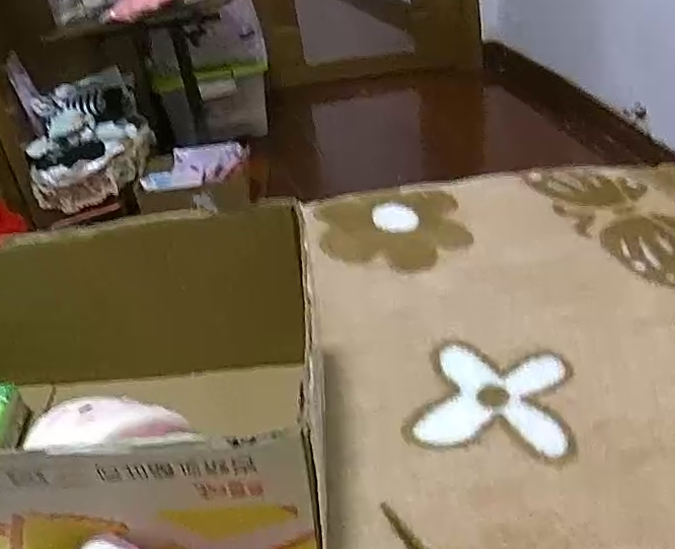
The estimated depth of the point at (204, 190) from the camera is 4.1 feet.
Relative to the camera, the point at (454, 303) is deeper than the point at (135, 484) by 0.6 feet.
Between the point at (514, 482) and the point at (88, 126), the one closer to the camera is the point at (514, 482).
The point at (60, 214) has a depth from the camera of 4.1 feet.
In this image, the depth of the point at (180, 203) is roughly 4.2 feet.
